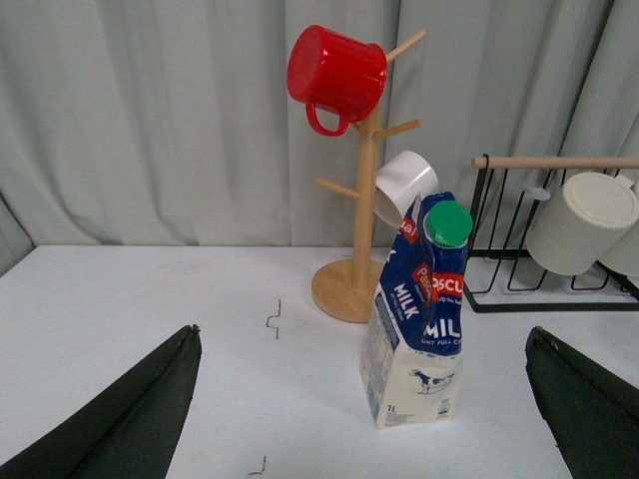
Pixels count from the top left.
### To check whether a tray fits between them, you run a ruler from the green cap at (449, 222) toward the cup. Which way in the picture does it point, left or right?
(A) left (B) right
A

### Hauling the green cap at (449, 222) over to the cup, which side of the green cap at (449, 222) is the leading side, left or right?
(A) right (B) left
B

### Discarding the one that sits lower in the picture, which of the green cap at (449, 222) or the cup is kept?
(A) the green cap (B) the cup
B

